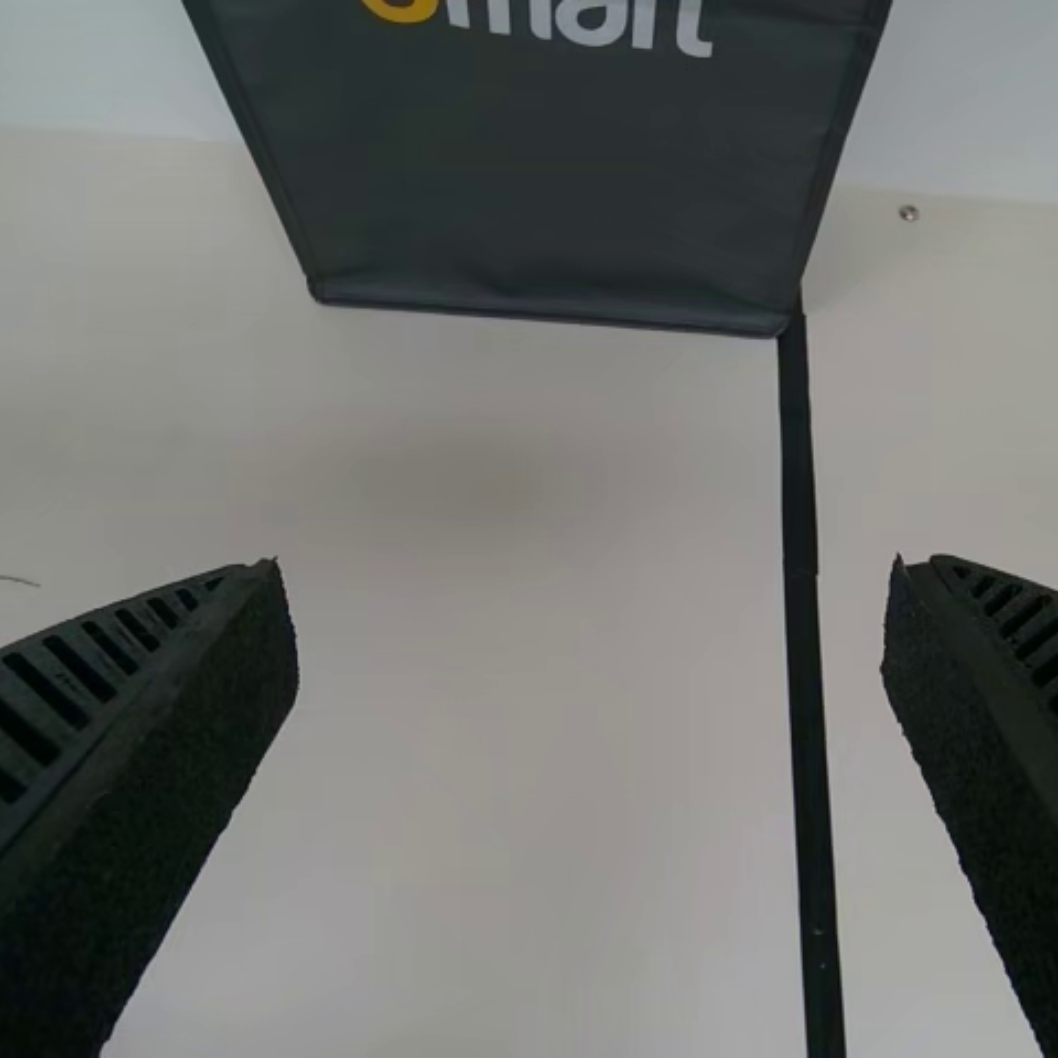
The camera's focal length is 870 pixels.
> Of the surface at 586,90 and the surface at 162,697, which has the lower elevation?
surface at 586,90
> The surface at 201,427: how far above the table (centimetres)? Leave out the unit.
0.0
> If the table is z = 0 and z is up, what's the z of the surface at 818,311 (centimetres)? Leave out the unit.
0.0
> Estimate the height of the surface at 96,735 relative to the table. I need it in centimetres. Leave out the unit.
35.0
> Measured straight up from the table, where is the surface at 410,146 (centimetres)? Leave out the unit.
12.1
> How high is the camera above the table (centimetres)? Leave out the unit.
43.2
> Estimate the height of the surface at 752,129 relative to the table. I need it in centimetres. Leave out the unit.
15.0
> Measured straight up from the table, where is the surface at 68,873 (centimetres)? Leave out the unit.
35.6
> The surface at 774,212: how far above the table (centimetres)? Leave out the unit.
9.9
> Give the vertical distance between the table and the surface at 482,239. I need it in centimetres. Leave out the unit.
5.9
